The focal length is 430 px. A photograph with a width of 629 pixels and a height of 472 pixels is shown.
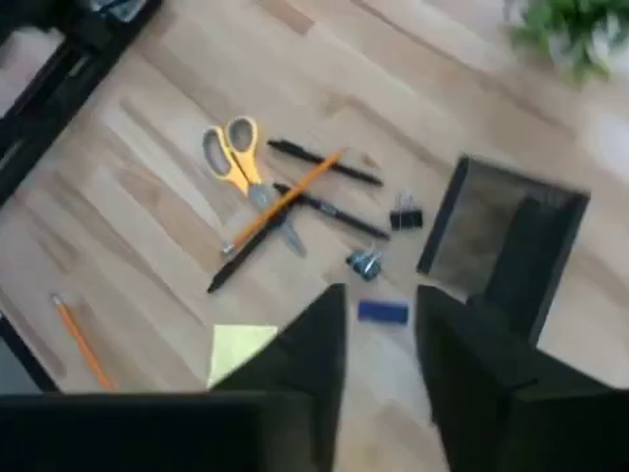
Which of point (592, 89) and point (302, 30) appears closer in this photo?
point (592, 89)

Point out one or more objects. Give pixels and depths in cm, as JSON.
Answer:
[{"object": "orange pencil", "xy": [282, 199], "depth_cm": 47.0}, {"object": "bluish clip", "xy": [364, 265], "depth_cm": 43.8}, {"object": "pens", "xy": [353, 173], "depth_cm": 46.0}, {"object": "purple strip", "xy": [383, 312], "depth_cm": 42.9}, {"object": "yellow-handled scissors", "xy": [235, 154], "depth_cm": 50.6}, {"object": "dark binder clip", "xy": [405, 213], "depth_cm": 43.2}]

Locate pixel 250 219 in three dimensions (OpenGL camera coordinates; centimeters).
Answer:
(-7.1, 1.9, -49.3)

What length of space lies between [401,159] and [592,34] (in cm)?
19.9

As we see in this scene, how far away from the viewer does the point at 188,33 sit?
560 mm

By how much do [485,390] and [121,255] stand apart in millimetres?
543

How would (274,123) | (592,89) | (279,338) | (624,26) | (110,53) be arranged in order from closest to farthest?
(279,338) → (624,26) → (592,89) → (274,123) → (110,53)

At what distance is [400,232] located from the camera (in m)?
0.438

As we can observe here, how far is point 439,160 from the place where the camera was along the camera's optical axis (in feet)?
1.431

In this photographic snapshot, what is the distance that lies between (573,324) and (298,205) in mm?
300

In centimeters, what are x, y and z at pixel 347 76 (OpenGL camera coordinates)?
(3.8, 18.1, -48.1)

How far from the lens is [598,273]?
376mm

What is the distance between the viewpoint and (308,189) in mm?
477

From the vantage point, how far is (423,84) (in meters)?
0.453

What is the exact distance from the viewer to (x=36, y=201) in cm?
59.7

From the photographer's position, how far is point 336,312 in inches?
3.47

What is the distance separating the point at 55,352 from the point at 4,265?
14.7 cm

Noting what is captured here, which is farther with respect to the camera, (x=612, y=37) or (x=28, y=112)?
(x=28, y=112)
